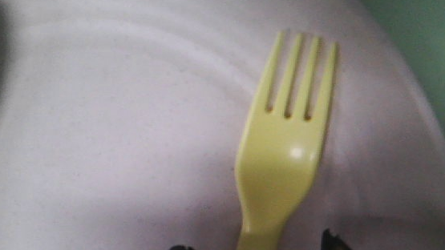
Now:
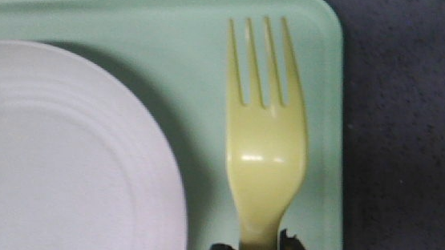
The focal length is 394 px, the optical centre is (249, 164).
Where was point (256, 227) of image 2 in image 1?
moved
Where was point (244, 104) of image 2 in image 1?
moved
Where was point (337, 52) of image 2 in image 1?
out of view
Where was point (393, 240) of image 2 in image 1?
out of view
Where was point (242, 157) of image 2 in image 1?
moved
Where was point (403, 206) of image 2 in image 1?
out of view
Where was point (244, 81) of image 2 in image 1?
moved
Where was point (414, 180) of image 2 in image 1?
out of view
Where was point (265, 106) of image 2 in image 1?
moved
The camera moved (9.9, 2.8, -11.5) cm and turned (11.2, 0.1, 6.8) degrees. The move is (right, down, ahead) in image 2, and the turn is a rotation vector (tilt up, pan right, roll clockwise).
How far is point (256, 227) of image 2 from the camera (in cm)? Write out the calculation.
Same point in image 1: it moved, so can't triangulate
Depth ≈ 11.0 cm
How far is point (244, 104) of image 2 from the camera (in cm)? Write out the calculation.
Same point in image 1: it moved, so can't triangulate
Depth ≈ 11.6 cm
